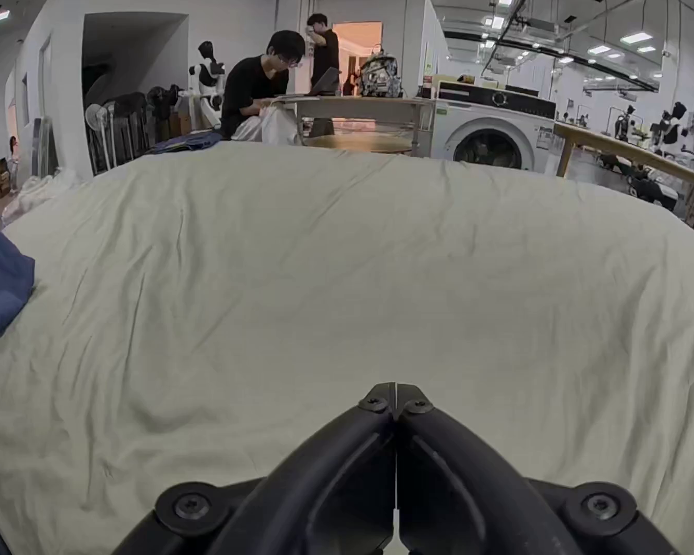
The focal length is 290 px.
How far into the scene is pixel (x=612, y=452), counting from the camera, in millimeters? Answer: About 136mm from the camera.
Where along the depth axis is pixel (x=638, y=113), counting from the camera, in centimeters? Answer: The depth is 331.8cm.
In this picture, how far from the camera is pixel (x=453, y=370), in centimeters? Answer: Estimated at 22.5cm.
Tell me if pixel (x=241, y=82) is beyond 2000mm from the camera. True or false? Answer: False.
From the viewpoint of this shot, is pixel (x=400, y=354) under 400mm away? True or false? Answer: True.
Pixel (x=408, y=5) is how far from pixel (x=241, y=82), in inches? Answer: About 208.0in apart.
